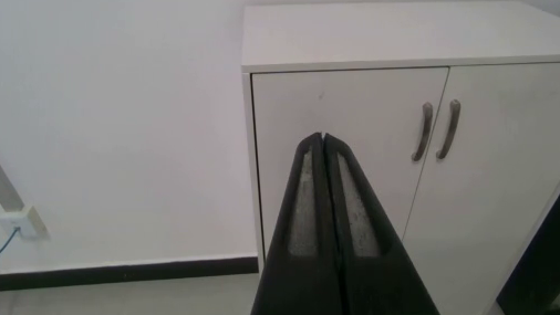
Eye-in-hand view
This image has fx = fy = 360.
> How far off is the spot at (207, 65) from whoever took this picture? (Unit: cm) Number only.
64.5
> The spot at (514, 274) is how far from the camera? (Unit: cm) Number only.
81.9
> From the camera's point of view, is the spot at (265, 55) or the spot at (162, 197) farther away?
spot at (162, 197)
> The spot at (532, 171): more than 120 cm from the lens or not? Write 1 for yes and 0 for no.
0
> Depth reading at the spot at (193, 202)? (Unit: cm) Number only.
83.2
